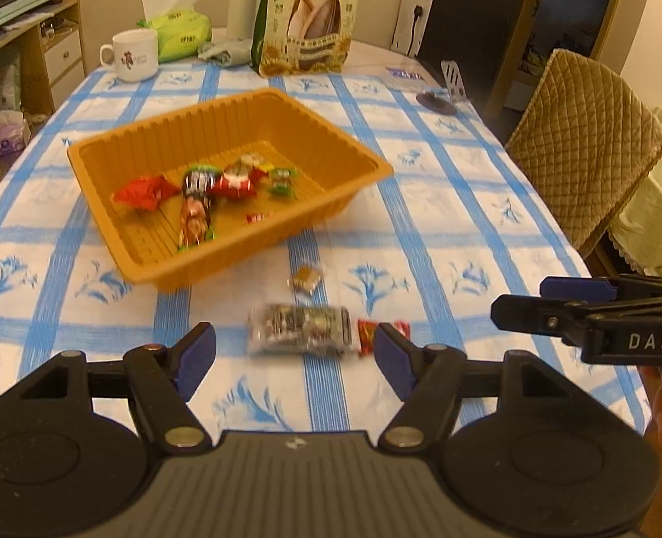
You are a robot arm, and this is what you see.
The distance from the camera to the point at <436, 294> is 36 centimetres.
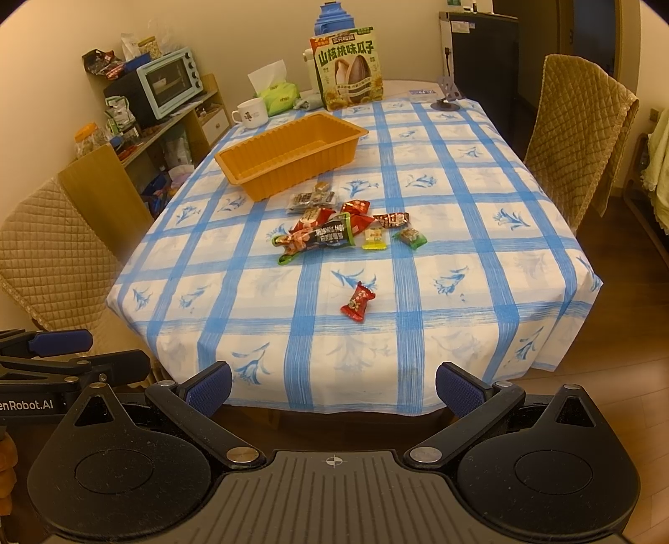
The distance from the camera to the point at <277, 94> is 88 centimetres.
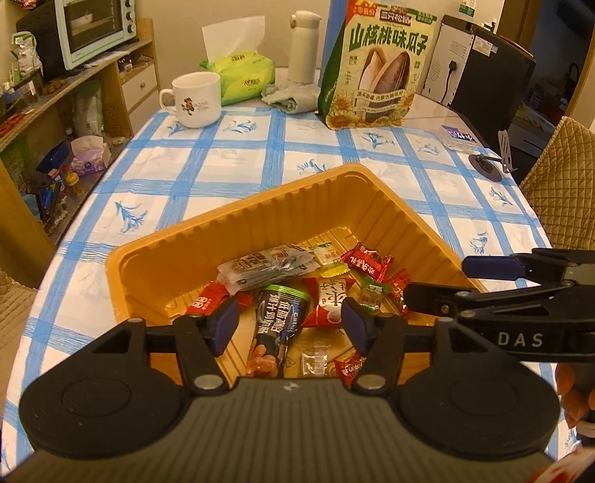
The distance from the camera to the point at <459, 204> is 37 centimetres.
